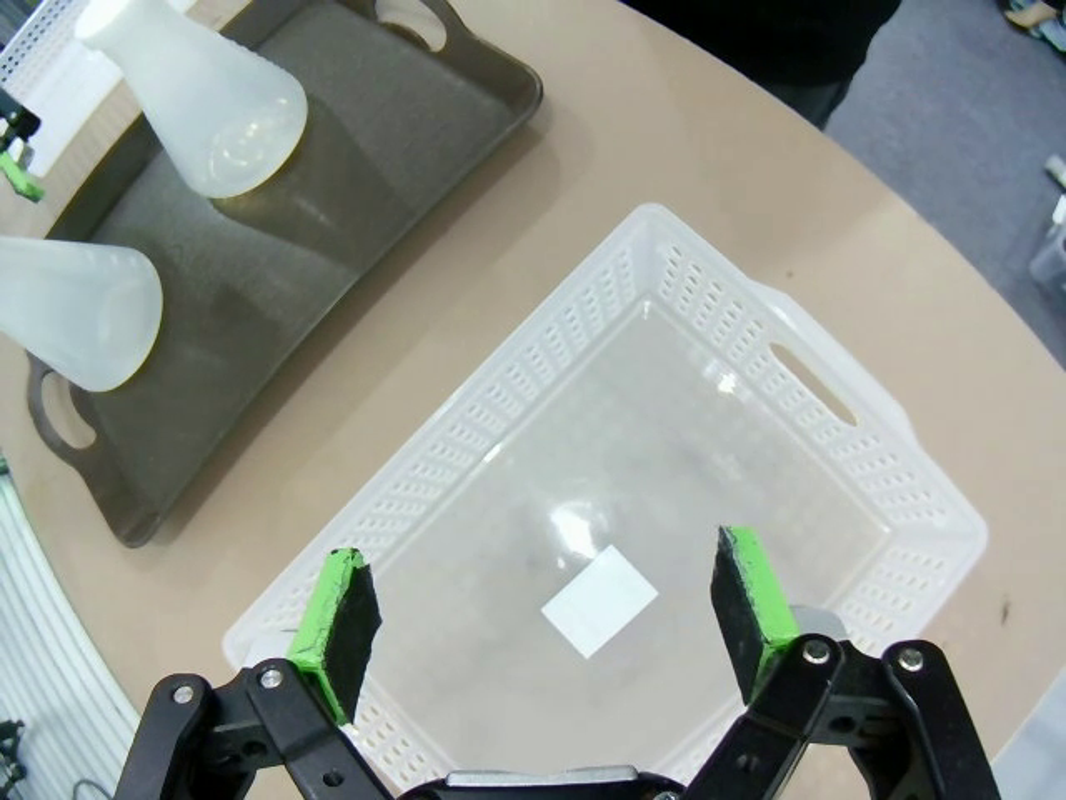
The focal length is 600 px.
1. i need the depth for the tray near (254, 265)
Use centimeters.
36cm
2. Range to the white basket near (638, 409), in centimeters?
31cm
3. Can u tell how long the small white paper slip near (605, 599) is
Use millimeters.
51mm
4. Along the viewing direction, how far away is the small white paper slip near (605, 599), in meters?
0.30m
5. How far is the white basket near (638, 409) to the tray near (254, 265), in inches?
10in
